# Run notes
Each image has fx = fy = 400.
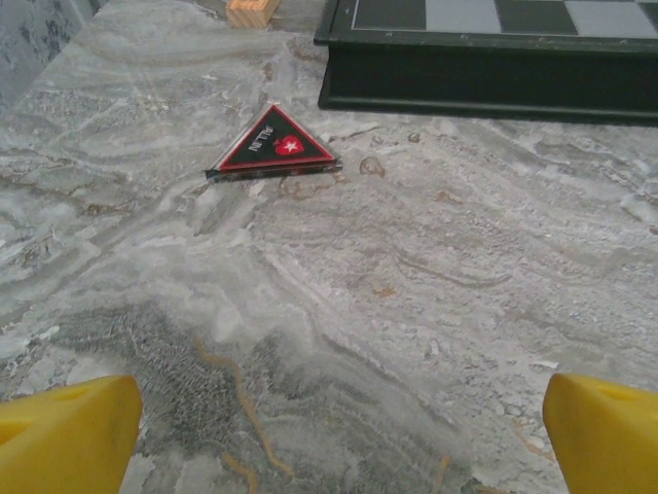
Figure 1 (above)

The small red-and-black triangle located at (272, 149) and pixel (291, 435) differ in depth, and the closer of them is pixel (291, 435).
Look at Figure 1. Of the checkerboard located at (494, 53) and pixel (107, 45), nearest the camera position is the checkerboard located at (494, 53).
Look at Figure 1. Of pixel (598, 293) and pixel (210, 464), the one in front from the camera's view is pixel (210, 464).
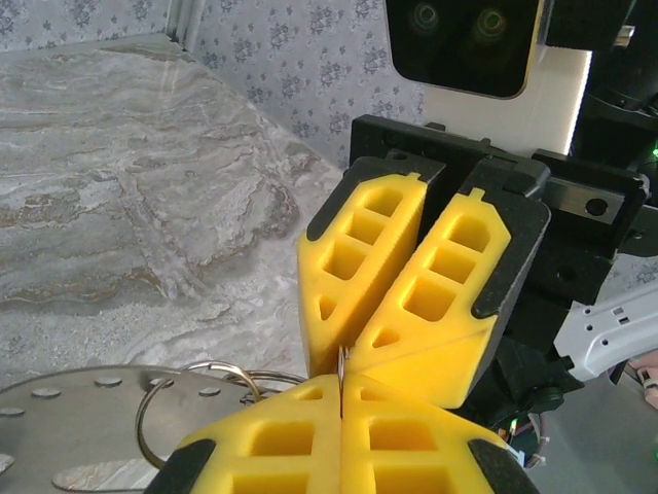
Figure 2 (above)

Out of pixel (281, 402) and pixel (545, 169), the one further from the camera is pixel (545, 169).
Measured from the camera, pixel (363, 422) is 69 mm away.
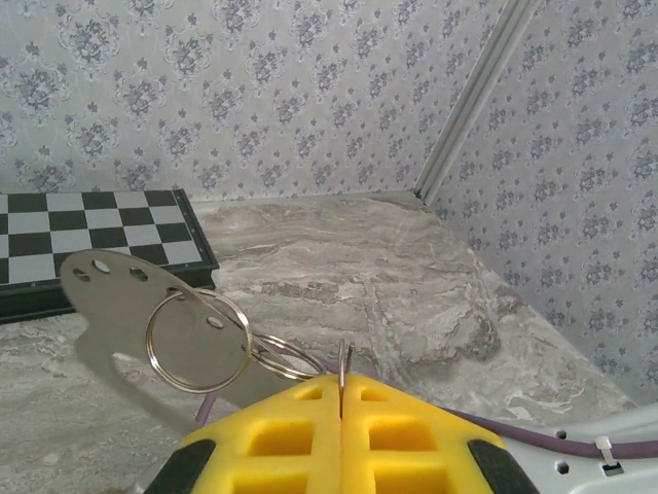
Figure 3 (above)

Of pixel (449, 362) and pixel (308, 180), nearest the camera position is pixel (449, 362).
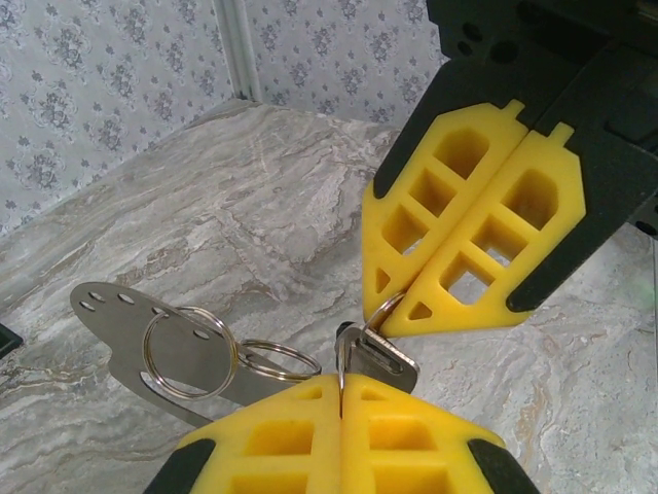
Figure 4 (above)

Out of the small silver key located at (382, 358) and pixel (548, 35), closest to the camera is pixel (548, 35).
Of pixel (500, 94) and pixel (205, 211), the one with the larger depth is pixel (205, 211).
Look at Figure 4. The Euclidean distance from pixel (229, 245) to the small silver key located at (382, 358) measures 389 mm.
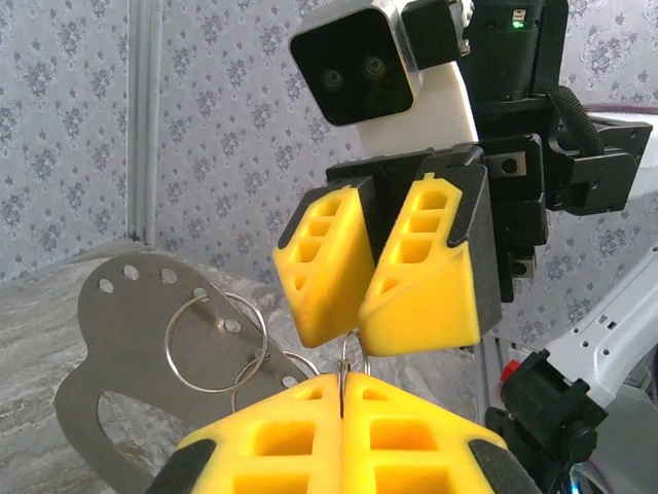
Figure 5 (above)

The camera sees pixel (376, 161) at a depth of 172 mm.
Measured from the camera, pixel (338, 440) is 63 mm away.
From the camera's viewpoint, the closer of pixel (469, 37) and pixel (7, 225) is pixel (469, 37).
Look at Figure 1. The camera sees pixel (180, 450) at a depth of 138 mm.
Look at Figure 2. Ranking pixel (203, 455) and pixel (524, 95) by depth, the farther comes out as pixel (524, 95).
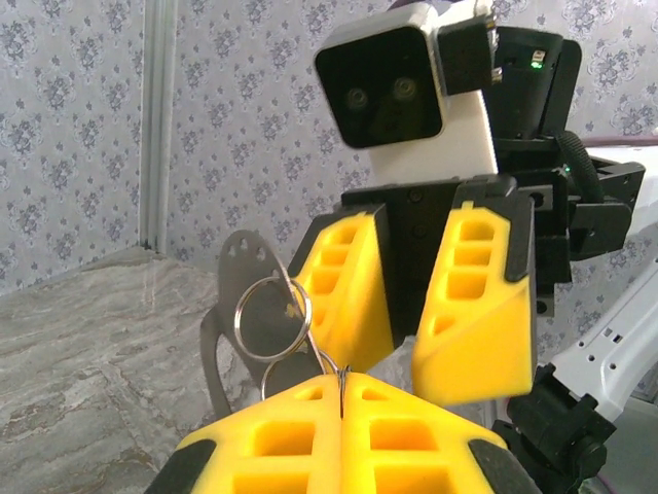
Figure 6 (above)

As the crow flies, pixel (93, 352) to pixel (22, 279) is 243 mm.
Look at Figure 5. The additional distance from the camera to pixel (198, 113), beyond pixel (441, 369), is 159 mm.
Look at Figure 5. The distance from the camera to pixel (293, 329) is 647 mm.
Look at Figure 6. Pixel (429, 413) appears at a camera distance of 71 mm.
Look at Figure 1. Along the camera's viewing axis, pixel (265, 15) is 305 mm out.
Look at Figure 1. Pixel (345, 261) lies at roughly 181 mm from the camera.
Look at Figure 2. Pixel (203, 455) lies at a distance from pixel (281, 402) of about 19 mm.
